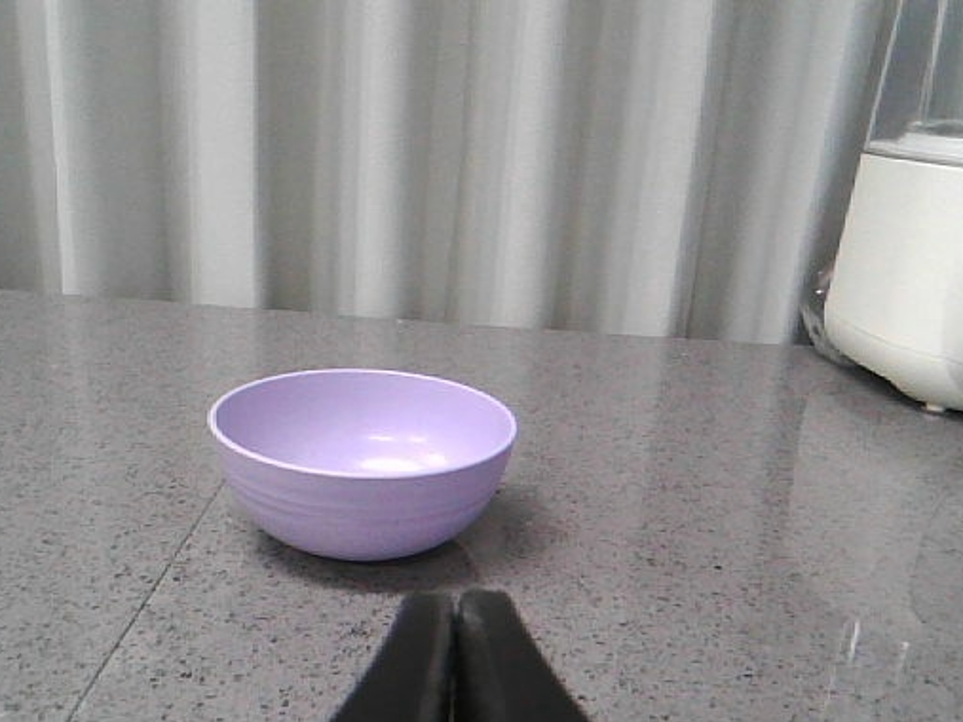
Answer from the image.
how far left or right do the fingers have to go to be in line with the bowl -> left by 0.010 m
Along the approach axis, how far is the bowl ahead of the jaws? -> about 0.329 m
